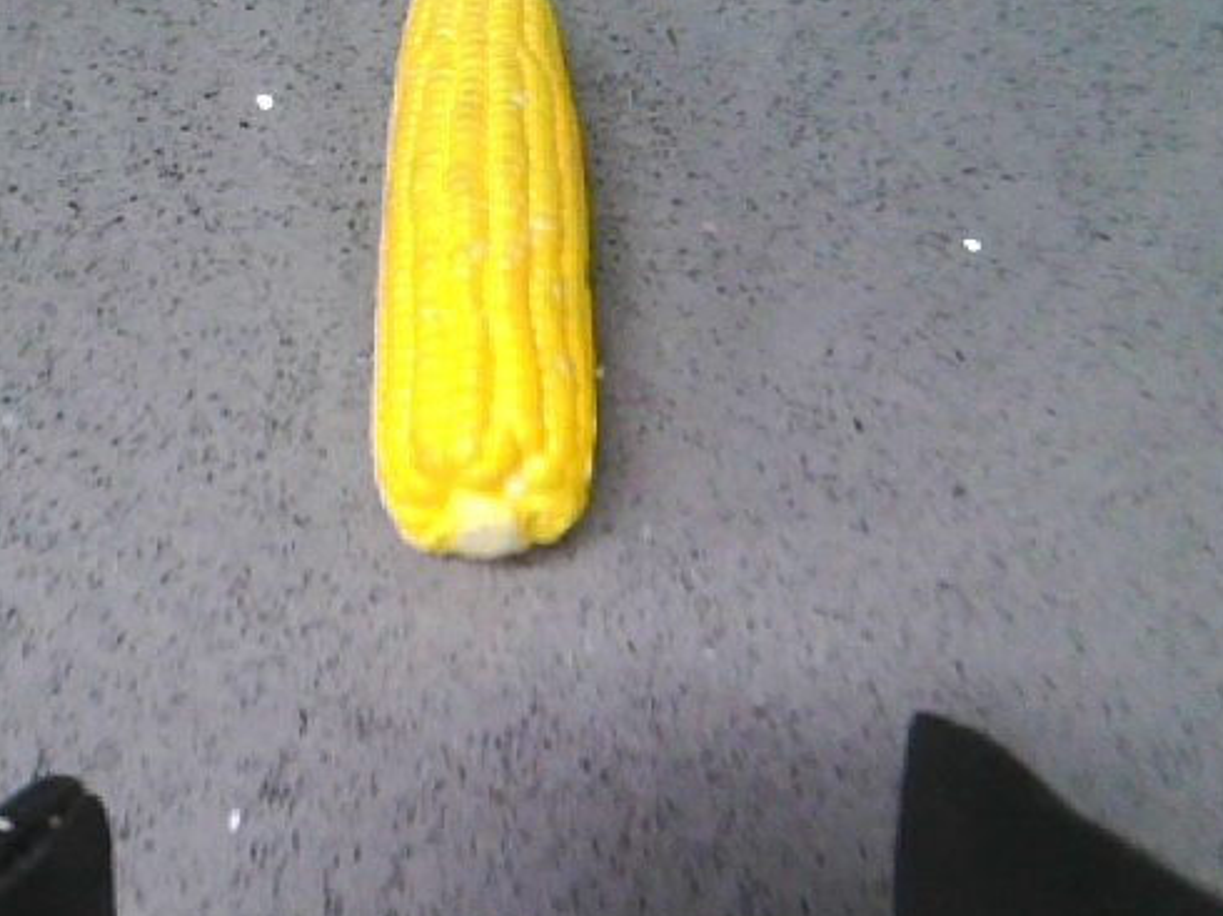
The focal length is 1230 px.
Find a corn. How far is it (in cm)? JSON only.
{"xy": [482, 313], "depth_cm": 24.9}
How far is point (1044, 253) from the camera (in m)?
0.316
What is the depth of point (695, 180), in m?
0.324
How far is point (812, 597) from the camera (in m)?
0.277
